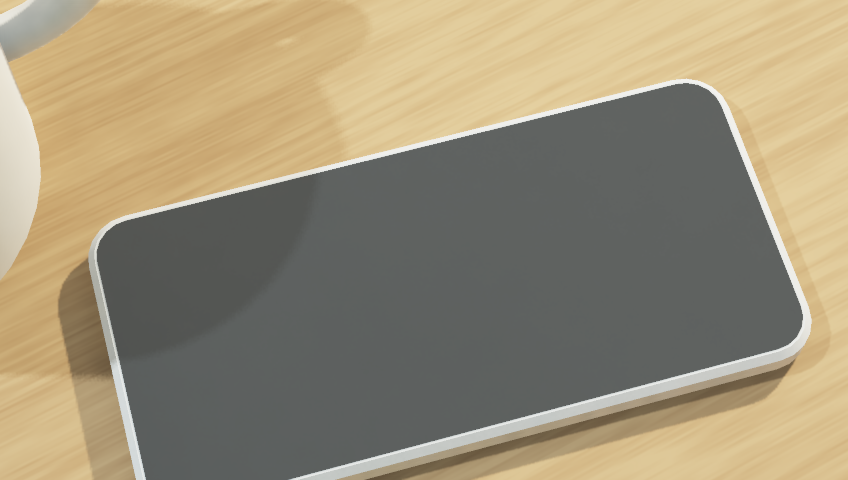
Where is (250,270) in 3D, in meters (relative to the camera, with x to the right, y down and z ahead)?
(-0.036, 0.006, 0.385)

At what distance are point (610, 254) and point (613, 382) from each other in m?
0.029

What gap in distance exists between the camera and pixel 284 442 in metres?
0.369

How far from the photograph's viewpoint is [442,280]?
38.4 centimetres

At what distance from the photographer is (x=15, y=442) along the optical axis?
378 mm

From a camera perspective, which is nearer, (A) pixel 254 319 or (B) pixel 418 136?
(A) pixel 254 319

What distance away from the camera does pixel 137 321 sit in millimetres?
380

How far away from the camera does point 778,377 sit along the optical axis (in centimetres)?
38.3

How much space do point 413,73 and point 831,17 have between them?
0.096m

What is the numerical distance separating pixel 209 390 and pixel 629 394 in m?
0.085

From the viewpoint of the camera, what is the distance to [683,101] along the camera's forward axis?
0.402m

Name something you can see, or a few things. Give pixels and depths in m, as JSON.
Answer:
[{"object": "phone", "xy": [447, 293], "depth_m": 0.383}]

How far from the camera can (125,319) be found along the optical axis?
380mm

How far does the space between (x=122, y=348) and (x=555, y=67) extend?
4.57 inches

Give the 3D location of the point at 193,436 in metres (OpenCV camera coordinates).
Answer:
(-0.046, 0.039, 0.370)

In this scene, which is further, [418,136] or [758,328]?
[418,136]

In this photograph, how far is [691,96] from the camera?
402 millimetres
